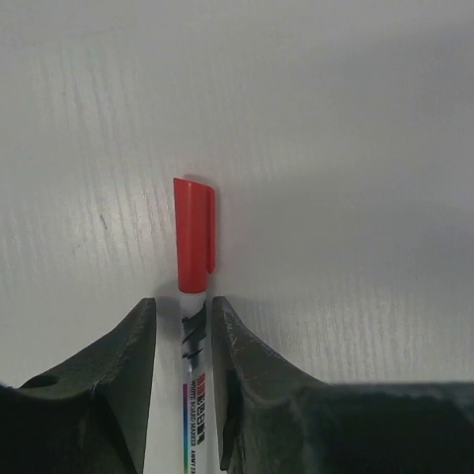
Is the red cap at (196,232) aligned with the gripper to within 0.4 in, going by the line the gripper points along?
Answer:
no
Does the red cap at (196,232) need to move down or up in the image so that it reaches the pen at (196,415)?
Answer:
down
